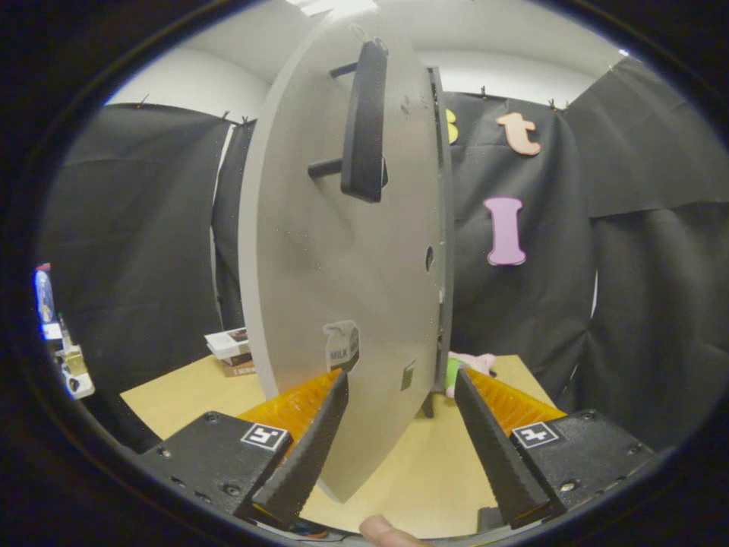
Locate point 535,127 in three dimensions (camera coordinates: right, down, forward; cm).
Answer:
(70.7, -74.3, 66.1)

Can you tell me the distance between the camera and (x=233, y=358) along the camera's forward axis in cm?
66.9

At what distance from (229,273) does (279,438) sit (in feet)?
3.989

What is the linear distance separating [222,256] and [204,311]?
33.7 centimetres

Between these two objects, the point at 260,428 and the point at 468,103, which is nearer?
the point at 260,428

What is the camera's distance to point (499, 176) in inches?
30.69

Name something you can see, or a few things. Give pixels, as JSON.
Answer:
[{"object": "grey cabinet door", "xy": [349, 281]}, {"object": "black bar handle", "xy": [364, 121]}, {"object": "light wooden table", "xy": [183, 399]}]

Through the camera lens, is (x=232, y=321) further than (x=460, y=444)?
Yes

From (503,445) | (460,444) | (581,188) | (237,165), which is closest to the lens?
(503,445)

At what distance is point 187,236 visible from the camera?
961 millimetres

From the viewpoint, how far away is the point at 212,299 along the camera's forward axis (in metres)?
1.094

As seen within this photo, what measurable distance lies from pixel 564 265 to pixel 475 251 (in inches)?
15.05

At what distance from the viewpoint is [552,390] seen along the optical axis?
0.753m

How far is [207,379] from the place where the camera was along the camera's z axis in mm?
597

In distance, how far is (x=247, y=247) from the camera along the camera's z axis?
0.112m

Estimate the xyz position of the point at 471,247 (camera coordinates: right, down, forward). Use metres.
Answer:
(0.402, -0.116, 0.863)

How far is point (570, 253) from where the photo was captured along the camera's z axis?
69.3cm

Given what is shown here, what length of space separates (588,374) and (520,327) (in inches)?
18.16
